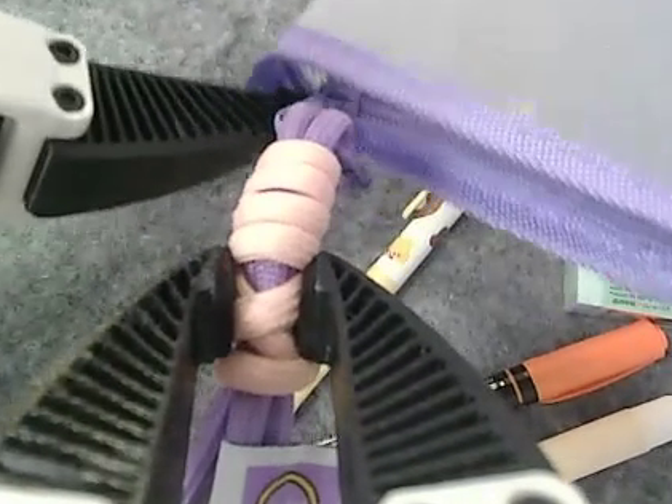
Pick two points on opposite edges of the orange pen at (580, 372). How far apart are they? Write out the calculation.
Actual size: about 1.5 cm
Edges: (571, 345), (588, 393)
Apparent size = sqrt((588 - 571)^2 + (393 - 345)^2) = 51 px
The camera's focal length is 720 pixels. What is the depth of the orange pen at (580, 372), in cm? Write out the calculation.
Depth = focal length * actual size / apparent size = 720 * 1.5 / 51 = 21.2 cm
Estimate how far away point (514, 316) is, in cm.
22.2
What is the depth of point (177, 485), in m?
0.091
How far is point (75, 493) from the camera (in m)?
0.076
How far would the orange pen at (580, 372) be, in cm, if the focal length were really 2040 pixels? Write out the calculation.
Depth = focal length * actual size / apparent size = 2040 * 1.5 / 51 = 60.0 cm
